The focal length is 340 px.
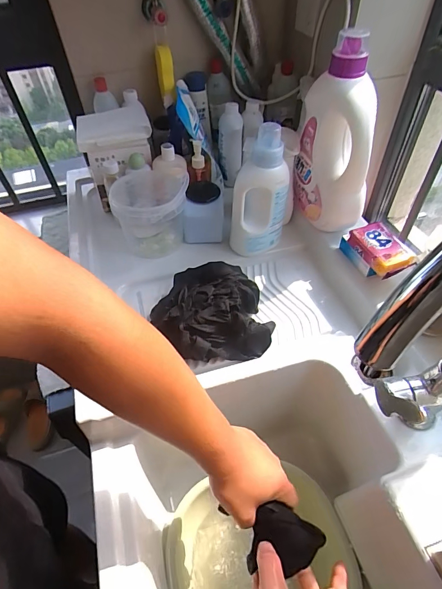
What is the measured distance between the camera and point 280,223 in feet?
2.27

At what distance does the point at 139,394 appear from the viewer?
1.012 feet

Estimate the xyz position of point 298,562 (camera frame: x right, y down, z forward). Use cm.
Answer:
(9.4, 32.4, 41.5)

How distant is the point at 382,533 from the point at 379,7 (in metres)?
0.91

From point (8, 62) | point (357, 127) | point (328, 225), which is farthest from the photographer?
point (8, 62)

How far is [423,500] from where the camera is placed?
1.306 ft

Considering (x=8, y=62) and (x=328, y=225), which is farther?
(x=8, y=62)

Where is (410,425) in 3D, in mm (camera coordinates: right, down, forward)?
(254, 176, 462)

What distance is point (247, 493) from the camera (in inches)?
16.36

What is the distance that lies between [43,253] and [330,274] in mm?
547

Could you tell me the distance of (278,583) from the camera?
1.194 ft

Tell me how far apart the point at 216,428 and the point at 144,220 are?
41.4 cm

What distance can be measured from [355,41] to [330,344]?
47.9cm

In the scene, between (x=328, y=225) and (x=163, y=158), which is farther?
(x=163, y=158)

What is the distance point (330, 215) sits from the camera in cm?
66.6

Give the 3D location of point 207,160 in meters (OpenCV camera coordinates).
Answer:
(-0.033, -0.318, 0.815)

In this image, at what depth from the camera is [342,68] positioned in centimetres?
56.1

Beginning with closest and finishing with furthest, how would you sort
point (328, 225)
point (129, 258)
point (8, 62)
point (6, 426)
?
point (328, 225) → point (129, 258) → point (8, 62) → point (6, 426)

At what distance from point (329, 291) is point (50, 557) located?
610 millimetres

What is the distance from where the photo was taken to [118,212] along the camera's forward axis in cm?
65.7

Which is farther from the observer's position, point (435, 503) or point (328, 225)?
point (328, 225)

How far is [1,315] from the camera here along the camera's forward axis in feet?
0.75

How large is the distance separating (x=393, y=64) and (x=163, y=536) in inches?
39.72
